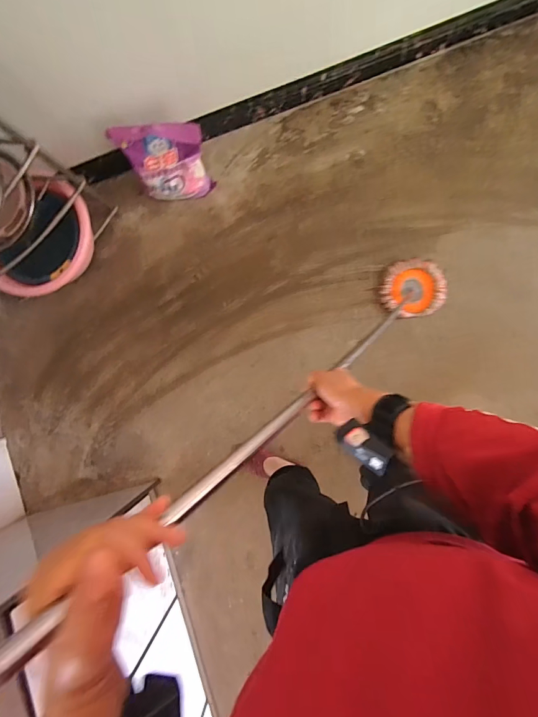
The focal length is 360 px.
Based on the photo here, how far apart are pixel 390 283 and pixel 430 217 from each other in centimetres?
28.8

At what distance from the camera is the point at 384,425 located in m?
0.43

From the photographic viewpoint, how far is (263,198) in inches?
53.35

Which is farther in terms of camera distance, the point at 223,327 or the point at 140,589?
the point at 223,327

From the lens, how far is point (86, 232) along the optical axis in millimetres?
1220

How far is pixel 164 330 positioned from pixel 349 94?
1143 mm

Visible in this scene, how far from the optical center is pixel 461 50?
4.550ft

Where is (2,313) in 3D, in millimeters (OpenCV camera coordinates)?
(-1058, -179, 1441)

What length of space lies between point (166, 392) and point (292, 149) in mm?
1025

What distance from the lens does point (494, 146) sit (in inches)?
51.24

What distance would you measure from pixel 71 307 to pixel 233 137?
2.966ft

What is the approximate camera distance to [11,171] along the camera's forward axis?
1067mm

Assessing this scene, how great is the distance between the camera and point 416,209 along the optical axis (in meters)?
1.30

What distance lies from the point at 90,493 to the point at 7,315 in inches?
30.53

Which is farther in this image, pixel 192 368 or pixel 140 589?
pixel 192 368

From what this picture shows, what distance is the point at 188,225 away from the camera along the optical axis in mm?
1379

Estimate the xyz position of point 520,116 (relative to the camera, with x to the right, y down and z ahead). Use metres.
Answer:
(0.921, -0.887, 1.329)

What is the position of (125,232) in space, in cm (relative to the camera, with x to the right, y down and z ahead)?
(-54.9, -48.0, 138.2)

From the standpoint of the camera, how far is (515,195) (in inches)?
50.79

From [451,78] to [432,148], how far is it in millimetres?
293

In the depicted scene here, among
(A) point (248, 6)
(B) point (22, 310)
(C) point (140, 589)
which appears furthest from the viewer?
(B) point (22, 310)

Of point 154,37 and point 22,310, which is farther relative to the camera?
point 22,310

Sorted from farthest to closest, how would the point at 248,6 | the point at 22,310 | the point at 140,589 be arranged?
the point at 22,310
the point at 248,6
the point at 140,589
